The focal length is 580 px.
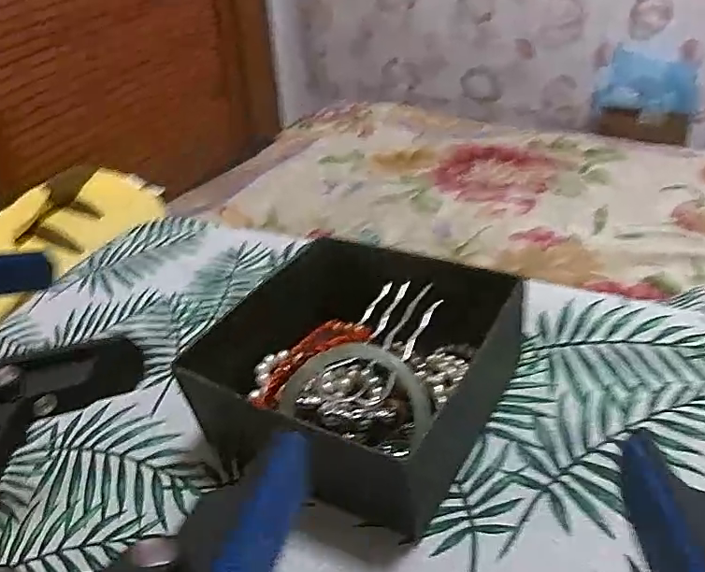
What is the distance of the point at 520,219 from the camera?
1.019 meters

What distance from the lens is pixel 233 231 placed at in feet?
1.617

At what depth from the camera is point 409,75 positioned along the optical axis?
7.159ft

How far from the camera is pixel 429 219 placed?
105.6 centimetres

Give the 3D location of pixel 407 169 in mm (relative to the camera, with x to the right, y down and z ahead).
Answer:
(117, -258, 1260)

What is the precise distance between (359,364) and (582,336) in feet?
0.431

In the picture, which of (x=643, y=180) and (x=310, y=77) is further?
(x=310, y=77)

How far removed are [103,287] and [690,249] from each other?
35.05 inches

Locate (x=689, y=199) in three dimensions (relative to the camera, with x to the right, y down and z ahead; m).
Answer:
(0.676, -0.182, 1.018)

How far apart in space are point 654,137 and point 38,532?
6.141 feet

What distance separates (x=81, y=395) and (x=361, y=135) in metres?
1.324

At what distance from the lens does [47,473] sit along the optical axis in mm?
289

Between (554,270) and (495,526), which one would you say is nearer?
(495,526)

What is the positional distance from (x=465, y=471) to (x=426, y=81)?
2.122 m

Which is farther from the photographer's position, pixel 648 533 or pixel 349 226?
pixel 349 226

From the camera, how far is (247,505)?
95mm

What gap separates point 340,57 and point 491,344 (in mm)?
2243

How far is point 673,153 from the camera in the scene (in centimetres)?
118.8

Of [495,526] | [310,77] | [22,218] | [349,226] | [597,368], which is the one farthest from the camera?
[310,77]

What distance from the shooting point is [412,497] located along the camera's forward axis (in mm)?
207

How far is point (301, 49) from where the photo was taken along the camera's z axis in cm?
232.6

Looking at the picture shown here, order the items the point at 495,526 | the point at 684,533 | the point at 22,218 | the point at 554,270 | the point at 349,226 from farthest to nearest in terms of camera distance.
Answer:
the point at 349,226
the point at 554,270
the point at 22,218
the point at 495,526
the point at 684,533

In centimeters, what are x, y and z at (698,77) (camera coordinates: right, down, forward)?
(118.6, -75.6, 166.7)
